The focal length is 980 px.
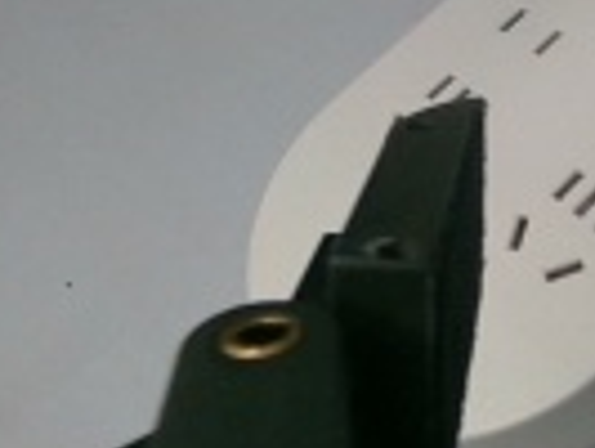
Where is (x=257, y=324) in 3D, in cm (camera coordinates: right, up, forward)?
(-0.2, -0.7, 7.4)

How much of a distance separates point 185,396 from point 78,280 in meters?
0.230

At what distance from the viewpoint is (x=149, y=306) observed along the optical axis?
0.275 meters

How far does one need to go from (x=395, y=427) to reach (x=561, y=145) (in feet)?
0.448

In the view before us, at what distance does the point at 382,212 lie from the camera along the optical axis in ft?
0.265

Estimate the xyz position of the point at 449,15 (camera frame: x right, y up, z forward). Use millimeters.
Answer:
(37, 51, 235)

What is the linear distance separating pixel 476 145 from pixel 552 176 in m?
0.104

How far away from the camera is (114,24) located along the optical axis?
343mm

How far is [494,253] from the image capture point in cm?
19.7

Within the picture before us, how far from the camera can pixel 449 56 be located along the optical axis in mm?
228

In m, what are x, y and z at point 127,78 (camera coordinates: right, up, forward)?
(-0.052, 0.047, 0.327)

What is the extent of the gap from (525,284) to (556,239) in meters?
0.011

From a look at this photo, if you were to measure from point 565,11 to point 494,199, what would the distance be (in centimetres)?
5.1

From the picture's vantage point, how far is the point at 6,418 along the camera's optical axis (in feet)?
0.916

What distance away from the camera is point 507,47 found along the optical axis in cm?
22.1

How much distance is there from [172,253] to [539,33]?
11.8cm

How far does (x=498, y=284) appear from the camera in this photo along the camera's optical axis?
193 mm

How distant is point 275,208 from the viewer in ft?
0.753

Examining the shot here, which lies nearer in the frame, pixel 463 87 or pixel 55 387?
pixel 463 87
